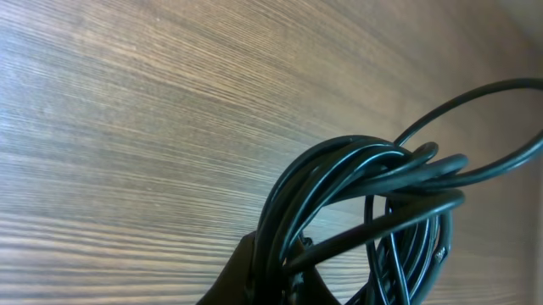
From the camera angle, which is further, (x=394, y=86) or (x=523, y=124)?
(x=523, y=124)

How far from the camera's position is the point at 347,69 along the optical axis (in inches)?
13.29

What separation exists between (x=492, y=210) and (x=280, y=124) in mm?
505

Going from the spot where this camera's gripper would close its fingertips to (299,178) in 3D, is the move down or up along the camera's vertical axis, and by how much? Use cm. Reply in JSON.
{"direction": "up", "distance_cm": 2.6}

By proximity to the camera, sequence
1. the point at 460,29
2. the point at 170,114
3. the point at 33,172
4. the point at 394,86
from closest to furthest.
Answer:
the point at 33,172 < the point at 170,114 < the point at 394,86 < the point at 460,29

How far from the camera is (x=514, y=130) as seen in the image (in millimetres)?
585

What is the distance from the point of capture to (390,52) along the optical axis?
0.380 m

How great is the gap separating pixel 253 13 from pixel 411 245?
0.826 feet

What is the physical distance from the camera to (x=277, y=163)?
0.286 metres

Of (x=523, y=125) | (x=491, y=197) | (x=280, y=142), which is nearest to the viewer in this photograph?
(x=280, y=142)

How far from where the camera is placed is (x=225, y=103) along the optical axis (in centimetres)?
25.8

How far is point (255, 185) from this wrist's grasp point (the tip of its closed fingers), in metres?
0.179

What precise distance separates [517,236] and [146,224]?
29.20 inches

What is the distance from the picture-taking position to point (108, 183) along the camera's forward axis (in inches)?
8.24

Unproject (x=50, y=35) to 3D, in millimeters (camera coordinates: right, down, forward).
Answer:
(-157, -84, 193)

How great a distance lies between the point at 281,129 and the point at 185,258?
0.153 m

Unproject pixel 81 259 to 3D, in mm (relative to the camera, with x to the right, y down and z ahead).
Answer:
(-140, 78, 201)

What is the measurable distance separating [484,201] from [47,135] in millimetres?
655

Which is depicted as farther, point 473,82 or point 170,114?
point 473,82

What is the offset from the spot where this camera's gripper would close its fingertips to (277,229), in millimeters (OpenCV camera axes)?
(3, -11, -14)

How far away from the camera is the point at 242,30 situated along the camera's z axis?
26.7 centimetres

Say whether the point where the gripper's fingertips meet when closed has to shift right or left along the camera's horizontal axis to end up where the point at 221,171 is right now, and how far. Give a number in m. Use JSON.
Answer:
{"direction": "left", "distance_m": 0.046}

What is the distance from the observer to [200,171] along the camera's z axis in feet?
0.806

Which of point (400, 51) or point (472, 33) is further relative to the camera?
point (472, 33)

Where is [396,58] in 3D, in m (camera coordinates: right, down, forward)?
(0.176, -0.135, 0.386)

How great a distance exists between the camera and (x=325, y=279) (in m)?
0.317

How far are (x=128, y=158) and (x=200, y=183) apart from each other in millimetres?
62
